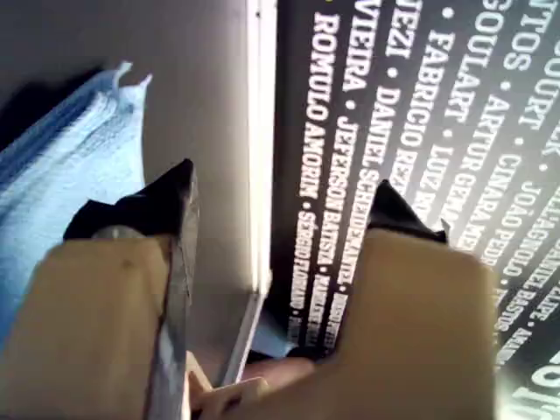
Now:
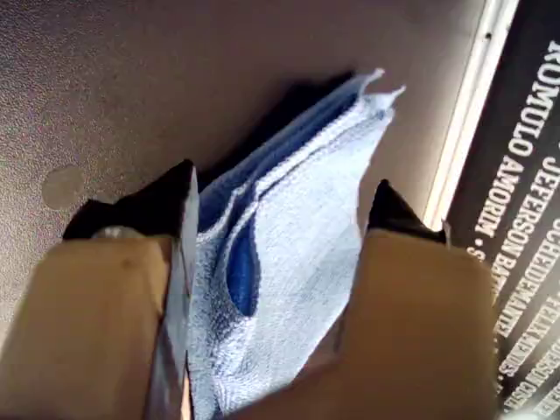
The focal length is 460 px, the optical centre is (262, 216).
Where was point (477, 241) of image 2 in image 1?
[305, 205]
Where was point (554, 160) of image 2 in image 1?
[346, 119]
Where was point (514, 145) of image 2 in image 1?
[311, 111]
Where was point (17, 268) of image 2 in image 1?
out of view
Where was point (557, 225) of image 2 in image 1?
[363, 175]
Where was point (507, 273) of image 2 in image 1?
[337, 227]
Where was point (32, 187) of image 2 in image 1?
out of view
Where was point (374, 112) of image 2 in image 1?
[124, 106]
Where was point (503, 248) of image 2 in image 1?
[327, 205]
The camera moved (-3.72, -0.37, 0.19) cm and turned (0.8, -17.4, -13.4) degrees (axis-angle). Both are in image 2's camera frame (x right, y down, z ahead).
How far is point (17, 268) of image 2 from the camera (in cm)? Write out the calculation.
In image 1: out of view, so can't triangulate
Depth: about 13.4 cm
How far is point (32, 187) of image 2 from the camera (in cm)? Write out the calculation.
In image 1: out of view, so can't triangulate
Depth: about 12.6 cm
